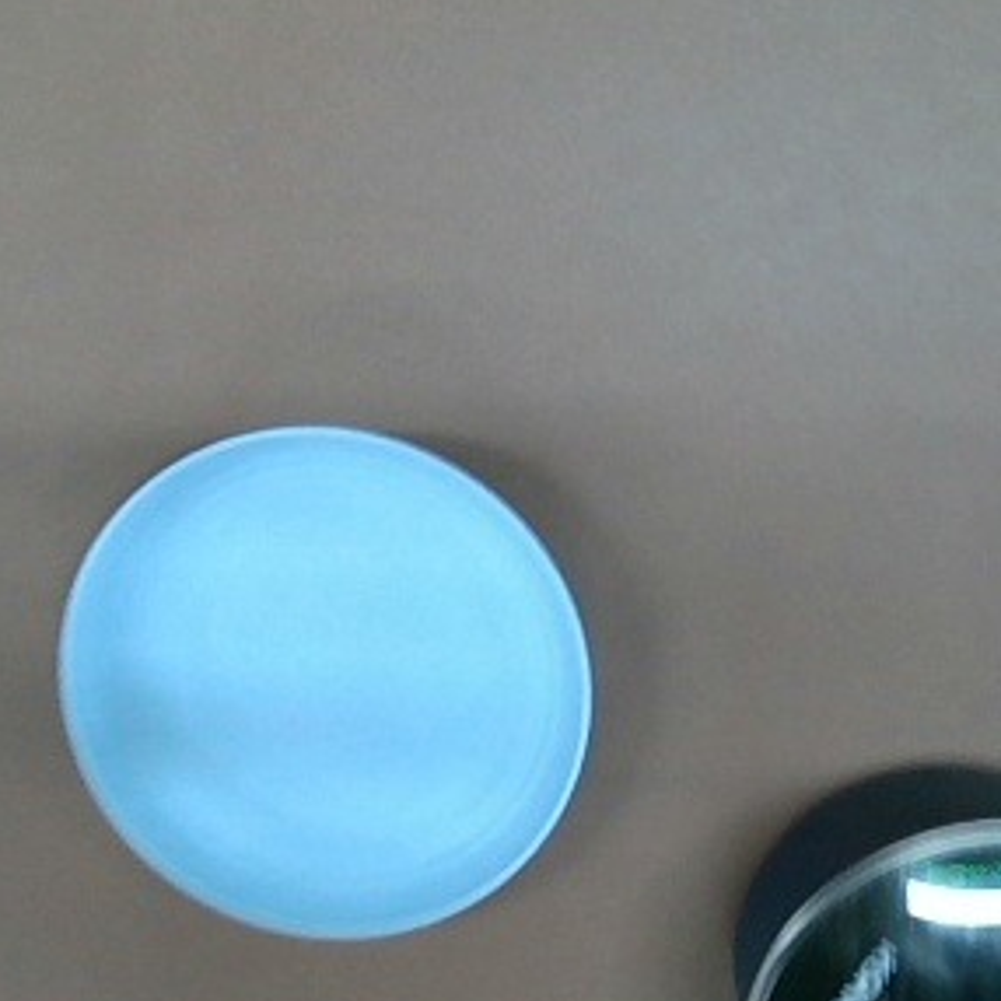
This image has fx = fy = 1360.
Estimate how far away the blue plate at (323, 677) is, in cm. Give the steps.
Actual size ≈ 19.6 cm
Opposite edges: (136, 493), (512, 869)
Apparent size = √((512 − 136)² + (869 − 493)²) = 532 px
Depth = focal length × actual size ÷ apparent size = 1360 × 19.6 ÷ 532 = 50.1 cm
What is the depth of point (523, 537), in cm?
48.7
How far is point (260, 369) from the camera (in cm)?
49.8
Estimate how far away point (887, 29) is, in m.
0.448
